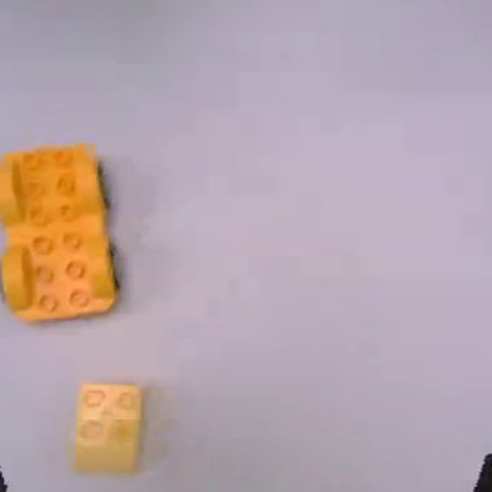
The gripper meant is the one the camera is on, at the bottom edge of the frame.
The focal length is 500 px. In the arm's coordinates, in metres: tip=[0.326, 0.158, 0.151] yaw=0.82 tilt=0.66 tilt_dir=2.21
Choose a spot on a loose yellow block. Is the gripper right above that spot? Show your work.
Loose yellow block: at (107, 428)
Going straight down, the gripper lands at: (198, 431)
Error right in the image ≈ -0.047 m
Error up in the image ≈ 0.002 m
Image right, in the arm's axes = (cos(yaw), sin(yaw)) = (cos(0.82), sin(0.82)) = (0.682, 0.731)
Image up, in the arm's axes = (-sin(yaw), cos(yaw)) = (-0.731, 0.682)
Move = error right * image right + error up * image up = -0.047 * (0.682, 0.731) + 0.002 * (-0.731, 0.682) = (-0.034, -0.033) m
New position = tip + move = (0.326, 0.158) + (-0.034, -0.033) = (0.292, 0.125) m
Length of the move = sqrt((-0.034)^2 + (-0.033)^2) = 0.047 m
Lined up (within 0.02 m)? 0.047 >= 0.02, so no
